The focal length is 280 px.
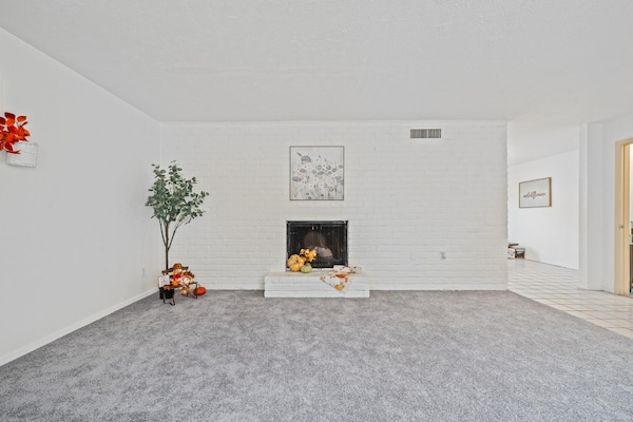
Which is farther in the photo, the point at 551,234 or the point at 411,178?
the point at 551,234

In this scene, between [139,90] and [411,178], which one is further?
[411,178]

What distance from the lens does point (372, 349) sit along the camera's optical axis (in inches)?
91.3

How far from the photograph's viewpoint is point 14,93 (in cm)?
226

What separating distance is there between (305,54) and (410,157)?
2.49 meters

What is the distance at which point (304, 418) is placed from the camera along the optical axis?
1.53 m

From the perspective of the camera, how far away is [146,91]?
3204 mm

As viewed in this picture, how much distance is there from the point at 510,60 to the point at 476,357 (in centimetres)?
256

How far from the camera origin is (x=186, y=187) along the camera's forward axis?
381 centimetres

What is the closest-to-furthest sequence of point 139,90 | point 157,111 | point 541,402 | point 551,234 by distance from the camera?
point 541,402
point 139,90
point 157,111
point 551,234

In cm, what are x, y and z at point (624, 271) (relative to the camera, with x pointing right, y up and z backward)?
(445, -88, -410)

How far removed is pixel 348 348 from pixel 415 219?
253 centimetres

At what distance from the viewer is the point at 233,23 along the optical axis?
6.71 ft

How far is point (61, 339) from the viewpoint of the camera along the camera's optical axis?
8.25ft

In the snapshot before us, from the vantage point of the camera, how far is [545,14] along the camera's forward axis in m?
1.96

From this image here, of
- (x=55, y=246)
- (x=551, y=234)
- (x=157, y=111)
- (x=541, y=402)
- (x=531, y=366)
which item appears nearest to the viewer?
(x=541, y=402)

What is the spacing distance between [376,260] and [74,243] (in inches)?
144

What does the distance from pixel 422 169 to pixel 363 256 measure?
161 centimetres

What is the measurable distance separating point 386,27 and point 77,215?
130 inches

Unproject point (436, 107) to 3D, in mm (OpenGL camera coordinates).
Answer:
(1573, 1362, -3736)

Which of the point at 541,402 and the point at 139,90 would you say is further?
the point at 139,90

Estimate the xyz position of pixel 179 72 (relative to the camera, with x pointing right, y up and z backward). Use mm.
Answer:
(-1334, 1352, -2763)

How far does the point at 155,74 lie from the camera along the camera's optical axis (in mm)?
2808
